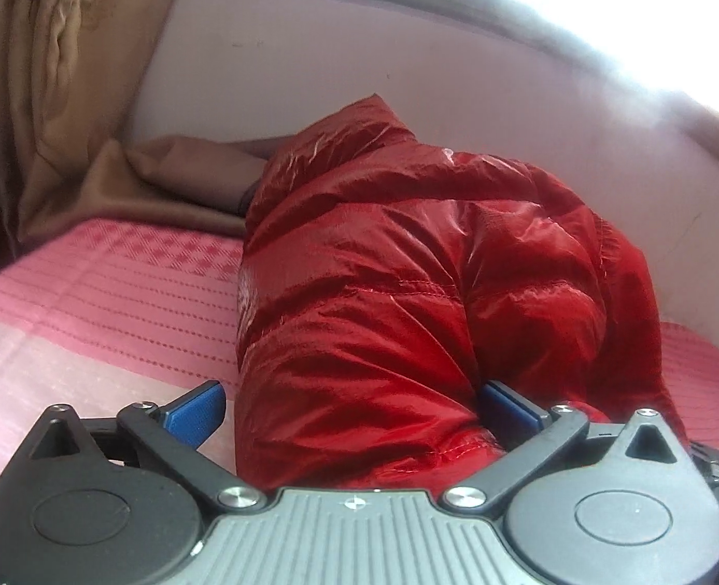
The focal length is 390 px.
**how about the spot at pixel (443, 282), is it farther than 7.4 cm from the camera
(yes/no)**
yes

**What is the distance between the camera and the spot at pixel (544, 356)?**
15.8 cm

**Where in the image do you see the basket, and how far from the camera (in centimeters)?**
I can't tell, because I don't see any basket.

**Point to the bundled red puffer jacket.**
(411, 284)

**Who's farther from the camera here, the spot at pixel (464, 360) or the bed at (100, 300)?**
the bed at (100, 300)

